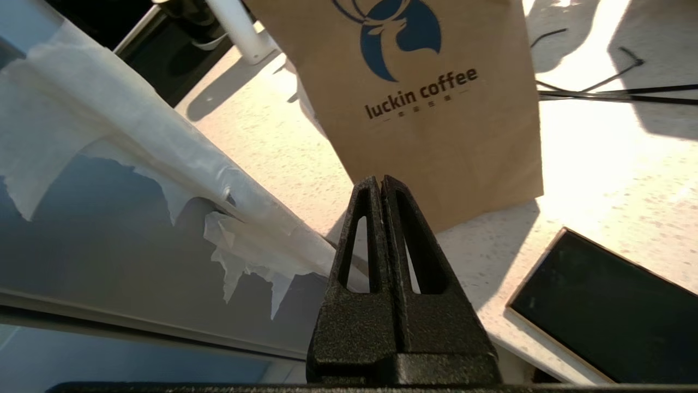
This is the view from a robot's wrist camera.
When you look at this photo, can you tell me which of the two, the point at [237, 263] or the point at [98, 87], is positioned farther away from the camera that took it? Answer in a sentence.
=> Of the point at [237, 263] and the point at [98, 87], the camera is farther from the point at [237, 263].
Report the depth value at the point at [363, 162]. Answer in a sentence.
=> Along the camera's viewing axis, the point at [363, 162] is 9.6 inches out.
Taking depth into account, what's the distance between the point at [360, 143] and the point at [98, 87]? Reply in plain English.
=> Straight-line distance, the point at [360, 143] to the point at [98, 87]: 6.7 inches.
